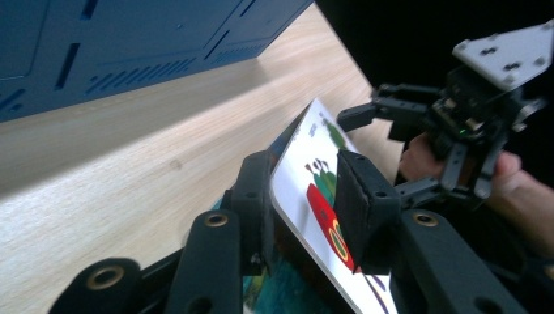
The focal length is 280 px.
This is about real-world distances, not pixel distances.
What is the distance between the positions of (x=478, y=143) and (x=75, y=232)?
274 mm

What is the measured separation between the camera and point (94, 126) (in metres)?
0.122

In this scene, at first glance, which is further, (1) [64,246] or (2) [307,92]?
(2) [307,92]

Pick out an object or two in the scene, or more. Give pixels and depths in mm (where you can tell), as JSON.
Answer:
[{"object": "table", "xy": [132, 172], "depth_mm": 125}, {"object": "picture book", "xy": [327, 216]}]

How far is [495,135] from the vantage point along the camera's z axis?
0.736 ft

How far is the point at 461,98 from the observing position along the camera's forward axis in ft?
0.738

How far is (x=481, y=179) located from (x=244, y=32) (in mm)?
196

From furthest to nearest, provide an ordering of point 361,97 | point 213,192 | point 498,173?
point 361,97 → point 498,173 → point 213,192

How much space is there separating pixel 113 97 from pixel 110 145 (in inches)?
1.03

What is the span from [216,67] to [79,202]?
0.408ft

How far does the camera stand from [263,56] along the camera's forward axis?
0.253 m

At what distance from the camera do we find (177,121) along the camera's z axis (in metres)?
0.155

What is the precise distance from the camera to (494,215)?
333 millimetres

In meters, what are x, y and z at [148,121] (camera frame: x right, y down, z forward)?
(-0.065, -0.018, 0.142)

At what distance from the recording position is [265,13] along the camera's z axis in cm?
16.7

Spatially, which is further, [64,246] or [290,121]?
[290,121]

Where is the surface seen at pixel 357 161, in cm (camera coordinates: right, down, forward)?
(2.7, 0.1, 9.7)

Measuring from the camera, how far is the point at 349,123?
10.48 inches
